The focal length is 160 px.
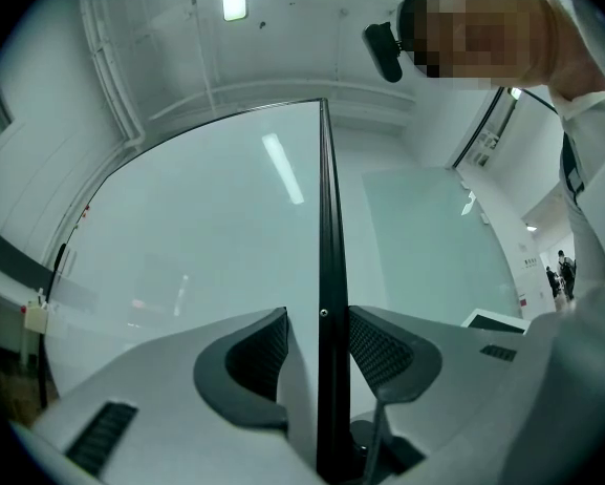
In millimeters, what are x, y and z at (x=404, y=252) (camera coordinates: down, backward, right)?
(64, -801, 578)

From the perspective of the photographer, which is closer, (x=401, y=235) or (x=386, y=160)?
(x=401, y=235)

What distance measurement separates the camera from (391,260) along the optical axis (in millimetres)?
801

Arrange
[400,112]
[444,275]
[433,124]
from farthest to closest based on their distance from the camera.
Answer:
[400,112] > [433,124] > [444,275]

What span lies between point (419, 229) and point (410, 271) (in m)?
0.284

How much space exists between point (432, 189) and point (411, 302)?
84.0 centimetres

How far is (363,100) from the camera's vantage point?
111.6cm

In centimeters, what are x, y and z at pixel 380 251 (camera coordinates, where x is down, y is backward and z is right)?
(5.5, -83.9, 44.0)

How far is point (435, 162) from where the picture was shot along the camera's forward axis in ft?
3.287

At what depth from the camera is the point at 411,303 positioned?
2.242 feet

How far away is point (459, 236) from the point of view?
73.3 cm

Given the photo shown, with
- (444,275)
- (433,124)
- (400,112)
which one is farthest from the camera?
(400,112)

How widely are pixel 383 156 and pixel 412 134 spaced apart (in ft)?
1.577

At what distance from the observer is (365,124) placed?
4.361 ft

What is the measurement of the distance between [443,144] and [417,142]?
304mm

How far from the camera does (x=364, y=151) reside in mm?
1255

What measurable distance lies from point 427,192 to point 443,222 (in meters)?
0.257

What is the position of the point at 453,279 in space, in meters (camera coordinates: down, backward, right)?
(0.224, -0.658, 0.834)

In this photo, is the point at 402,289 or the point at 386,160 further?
the point at 386,160

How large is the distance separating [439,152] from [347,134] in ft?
2.997

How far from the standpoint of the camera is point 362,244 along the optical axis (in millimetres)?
887

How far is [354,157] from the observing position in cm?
122.2

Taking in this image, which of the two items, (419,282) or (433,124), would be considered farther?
(433,124)
